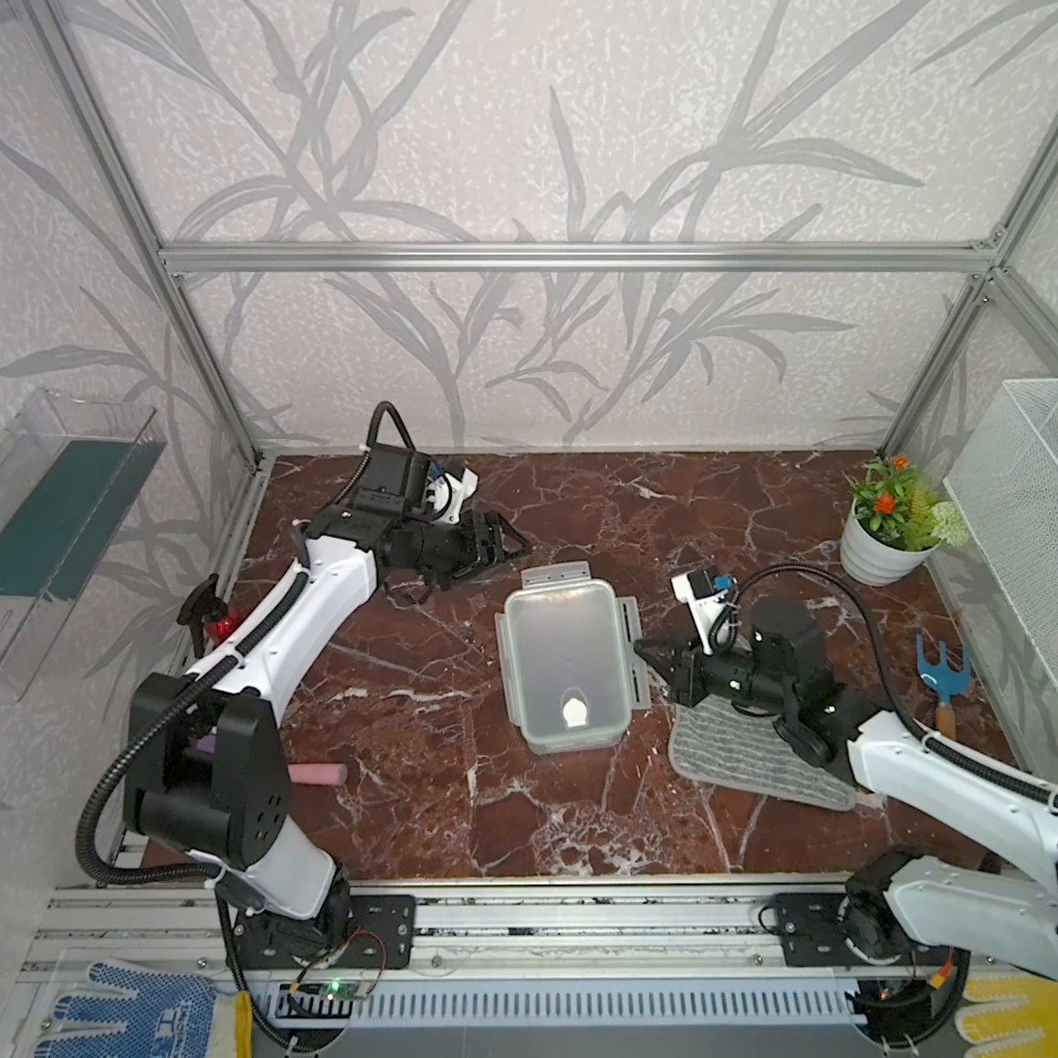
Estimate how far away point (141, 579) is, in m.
0.961
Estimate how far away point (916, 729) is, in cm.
57.8
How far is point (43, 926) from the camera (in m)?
0.760
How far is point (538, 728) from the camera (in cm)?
82.6
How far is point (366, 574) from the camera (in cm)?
59.5
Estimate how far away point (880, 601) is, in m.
1.032
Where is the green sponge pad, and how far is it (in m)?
(58, 542), 0.638 m
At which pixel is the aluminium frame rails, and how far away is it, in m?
(988, 257), 0.952 m
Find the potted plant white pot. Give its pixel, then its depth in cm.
(865, 559), 99.0 cm
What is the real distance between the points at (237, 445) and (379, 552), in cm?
75.2
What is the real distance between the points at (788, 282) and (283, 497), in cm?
90.1
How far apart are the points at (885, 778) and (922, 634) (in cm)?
49.2
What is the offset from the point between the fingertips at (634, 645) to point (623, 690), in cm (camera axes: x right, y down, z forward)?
-1.3, 5.6, 0.6
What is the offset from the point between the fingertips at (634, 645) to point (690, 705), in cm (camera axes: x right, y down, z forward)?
4.7, 4.6, -9.1
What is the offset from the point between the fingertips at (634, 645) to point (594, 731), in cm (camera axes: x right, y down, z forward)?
-4.8, 10.8, 1.2
